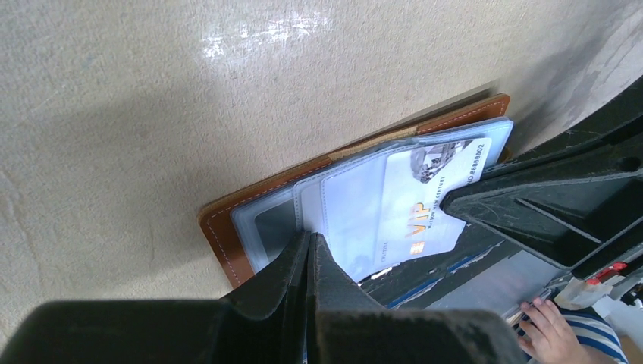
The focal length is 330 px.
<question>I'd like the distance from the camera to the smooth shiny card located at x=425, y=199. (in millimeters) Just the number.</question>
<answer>173</answer>
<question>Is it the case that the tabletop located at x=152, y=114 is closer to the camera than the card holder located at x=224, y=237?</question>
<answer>Yes.</answer>
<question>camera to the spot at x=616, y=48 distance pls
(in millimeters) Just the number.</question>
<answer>212</answer>
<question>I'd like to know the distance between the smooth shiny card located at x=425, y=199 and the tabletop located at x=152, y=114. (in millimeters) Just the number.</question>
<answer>133</answer>
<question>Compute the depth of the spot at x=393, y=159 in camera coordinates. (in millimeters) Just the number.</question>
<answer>146</answer>
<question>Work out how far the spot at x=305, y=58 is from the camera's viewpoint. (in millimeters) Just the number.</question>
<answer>106</answer>
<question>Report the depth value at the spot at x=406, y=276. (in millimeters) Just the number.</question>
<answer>259</answer>
